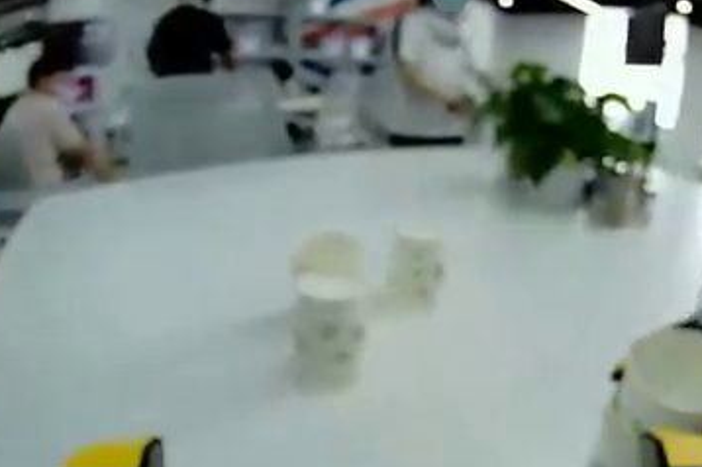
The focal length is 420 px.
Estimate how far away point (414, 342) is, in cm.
40.0
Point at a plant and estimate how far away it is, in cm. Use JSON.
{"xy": [548, 124], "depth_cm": 72.8}
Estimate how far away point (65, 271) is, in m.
0.464
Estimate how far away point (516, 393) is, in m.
0.338
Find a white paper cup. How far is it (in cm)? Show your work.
Location: (330, 328)
Edge pixels: (295, 332), (363, 332)
Span in pixels = 363 - 295 = 68 px
Actual span ≈ 5.4 cm
Depth = focal length · actual span / span in pixels = 420 · 5.4 / 68 = 33.4 cm
